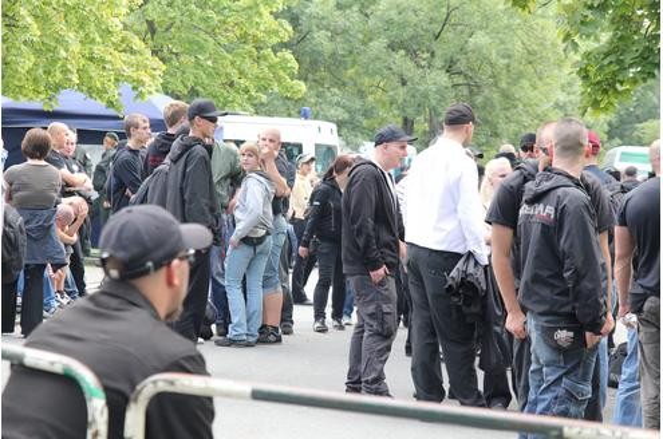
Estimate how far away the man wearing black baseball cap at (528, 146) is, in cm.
1244.9
